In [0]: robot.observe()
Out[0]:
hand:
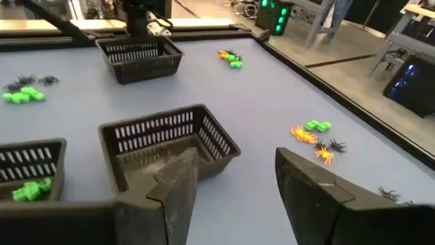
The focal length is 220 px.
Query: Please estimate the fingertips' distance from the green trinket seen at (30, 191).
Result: I estimate 26.7 centimetres.
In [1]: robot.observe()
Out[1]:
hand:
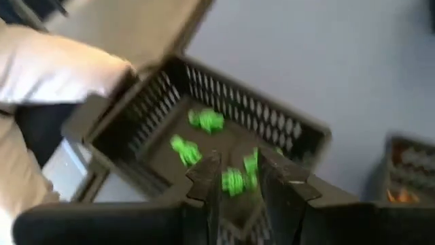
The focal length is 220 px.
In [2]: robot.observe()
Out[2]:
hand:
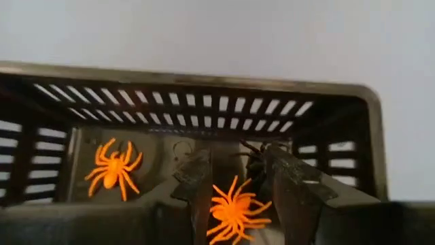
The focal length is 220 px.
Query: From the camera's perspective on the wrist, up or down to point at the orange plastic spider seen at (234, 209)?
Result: Down, as the camera sees it.
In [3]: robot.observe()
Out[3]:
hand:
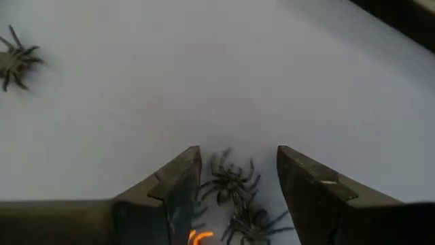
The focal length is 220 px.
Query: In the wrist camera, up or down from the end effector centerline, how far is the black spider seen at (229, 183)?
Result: Looks like 1.1 centimetres down.
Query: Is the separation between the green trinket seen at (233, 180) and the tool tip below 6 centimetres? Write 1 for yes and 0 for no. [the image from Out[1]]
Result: 0
